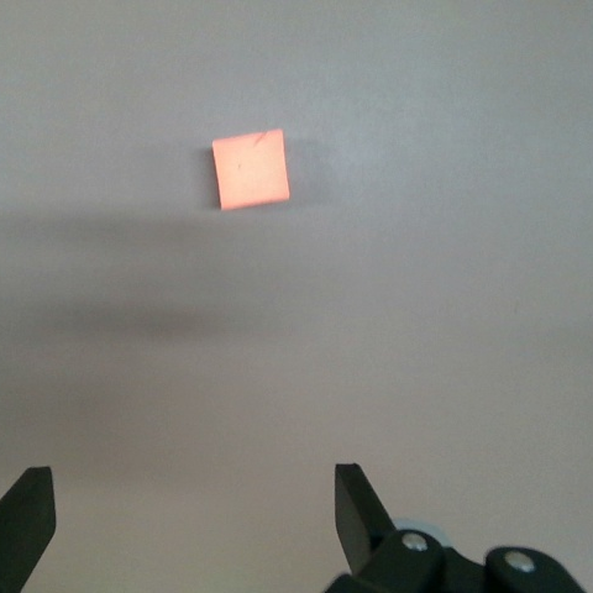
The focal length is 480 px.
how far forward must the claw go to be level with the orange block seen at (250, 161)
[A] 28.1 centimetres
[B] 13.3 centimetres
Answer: [A] 28.1 centimetres
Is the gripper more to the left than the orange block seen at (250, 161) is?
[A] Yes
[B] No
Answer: [A] Yes
